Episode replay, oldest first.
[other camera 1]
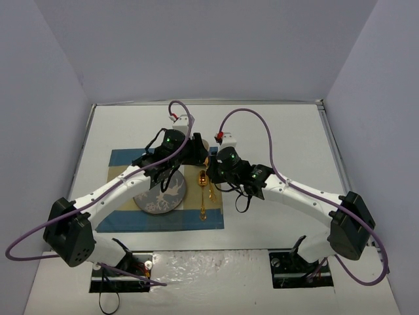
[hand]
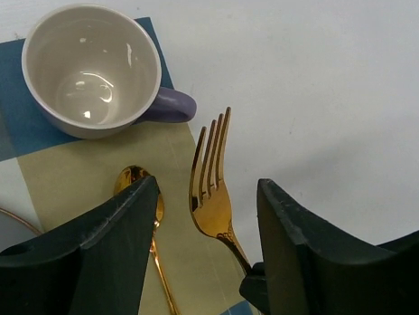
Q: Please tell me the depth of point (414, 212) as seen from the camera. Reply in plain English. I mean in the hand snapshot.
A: Point (414, 212) sits about 17.3 inches away.
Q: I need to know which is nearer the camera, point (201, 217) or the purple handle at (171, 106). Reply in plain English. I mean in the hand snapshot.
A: point (201, 217)
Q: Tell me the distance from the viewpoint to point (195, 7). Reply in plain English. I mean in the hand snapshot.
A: It's roughly 14.1 inches from the lens.
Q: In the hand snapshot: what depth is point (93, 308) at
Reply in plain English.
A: Estimated at 3.1 inches.
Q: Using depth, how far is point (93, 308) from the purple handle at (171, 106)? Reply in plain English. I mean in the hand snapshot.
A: The distance is about 7.3 inches.
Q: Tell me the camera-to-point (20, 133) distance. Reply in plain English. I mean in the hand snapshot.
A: The camera is 11.2 inches from point (20, 133).
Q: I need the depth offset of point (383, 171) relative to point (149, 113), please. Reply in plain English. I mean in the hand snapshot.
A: 6.1 inches behind.
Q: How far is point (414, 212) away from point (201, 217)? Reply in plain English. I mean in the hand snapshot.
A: Around 15.0 inches.
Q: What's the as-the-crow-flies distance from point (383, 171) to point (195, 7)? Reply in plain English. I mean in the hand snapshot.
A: It's about 11.6 inches.
